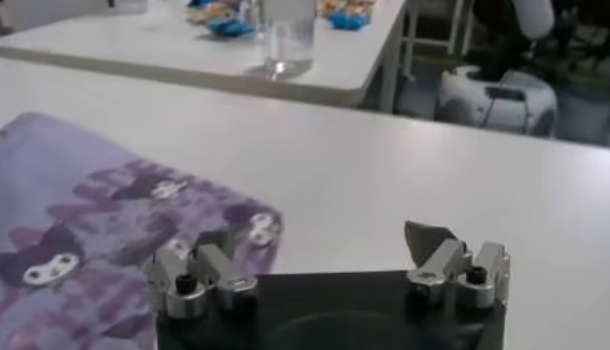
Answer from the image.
Question: Distance of the spot at (384, 155) from the lens, in m?
Answer: 0.416 meters.

Question: What distance is the spot at (606, 266) from the camera at, in m?
Answer: 0.290 meters.

Question: Does the shirt at (48, 250) sit beyond the 0.1 meters mark from the camera? True or false?
Answer: True.

Question: Checking: how far is the shirt at (48, 250) from the spot at (608, 310), in m?
Answer: 0.356 meters.

Question: How far away does the spot at (253, 149) sit from the point where this was shot, in m?
Answer: 0.423 meters.

Question: From where this photo was taken, how far away is the spot at (580, 87), in m?
Answer: 2.893 meters.

